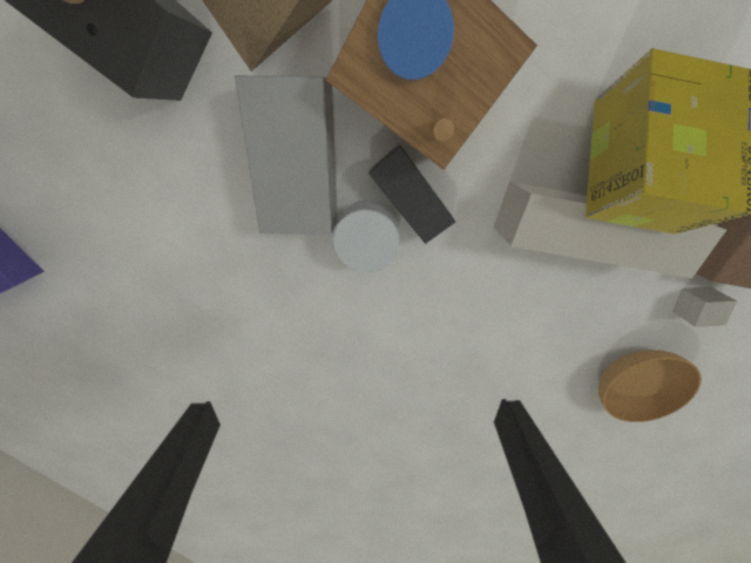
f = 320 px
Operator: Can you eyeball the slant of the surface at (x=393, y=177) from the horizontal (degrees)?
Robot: 0
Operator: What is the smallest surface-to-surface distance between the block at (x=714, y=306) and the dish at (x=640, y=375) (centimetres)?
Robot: 3
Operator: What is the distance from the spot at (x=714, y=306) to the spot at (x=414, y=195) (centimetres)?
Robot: 25
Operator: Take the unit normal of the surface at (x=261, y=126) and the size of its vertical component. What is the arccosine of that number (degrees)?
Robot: 0
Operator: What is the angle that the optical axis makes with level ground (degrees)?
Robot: 62
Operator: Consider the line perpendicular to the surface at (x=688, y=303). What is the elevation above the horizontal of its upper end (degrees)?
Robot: 0
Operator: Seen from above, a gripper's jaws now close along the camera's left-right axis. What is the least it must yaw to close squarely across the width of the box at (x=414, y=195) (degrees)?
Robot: 43
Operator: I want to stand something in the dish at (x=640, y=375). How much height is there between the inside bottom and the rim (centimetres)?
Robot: 2
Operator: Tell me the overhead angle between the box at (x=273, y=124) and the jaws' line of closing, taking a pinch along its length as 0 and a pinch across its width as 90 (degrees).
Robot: 89
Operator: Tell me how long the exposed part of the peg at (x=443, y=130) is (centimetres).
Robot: 2
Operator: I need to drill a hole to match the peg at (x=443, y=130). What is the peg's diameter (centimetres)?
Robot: 1
